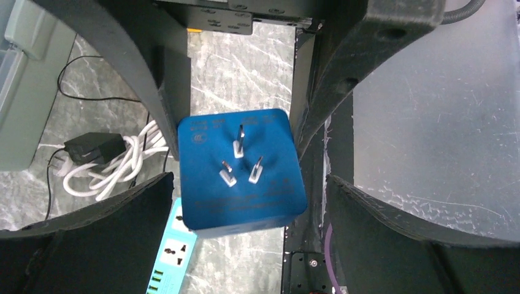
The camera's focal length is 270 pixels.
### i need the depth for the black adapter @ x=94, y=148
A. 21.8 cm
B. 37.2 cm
B. 37.2 cm

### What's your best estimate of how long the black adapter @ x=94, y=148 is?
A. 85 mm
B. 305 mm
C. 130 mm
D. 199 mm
A. 85 mm

